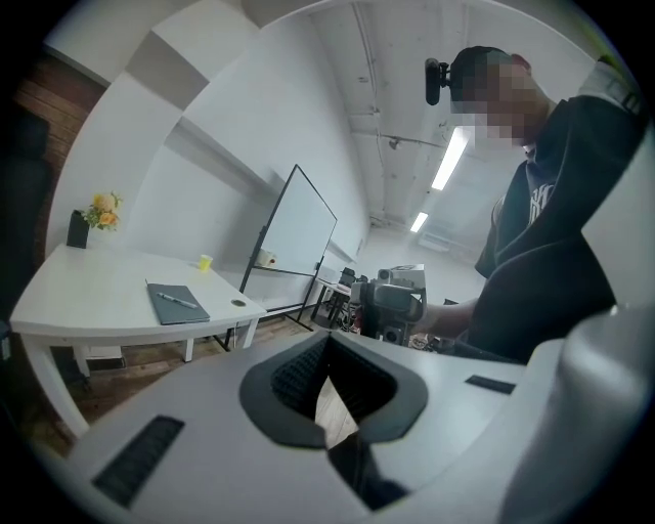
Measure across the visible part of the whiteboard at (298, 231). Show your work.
True size ≈ 84.9 cm
Endpoints: (282, 270), (315, 191)
Size in pixels = sqrt((315 - 282)^2 + (270 - 191)^2) = 86 px
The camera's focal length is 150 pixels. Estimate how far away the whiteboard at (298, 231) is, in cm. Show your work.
Depth = focal length * true size / size in pixels = 150 * 84.9 / 86 = 148.1 cm
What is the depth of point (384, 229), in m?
4.995
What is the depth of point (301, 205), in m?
1.349
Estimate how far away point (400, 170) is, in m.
2.570
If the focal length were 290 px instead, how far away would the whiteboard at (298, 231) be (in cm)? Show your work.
Depth = focal length * true size / size in pixels = 290 * 84.9 / 86 = 286.3 cm
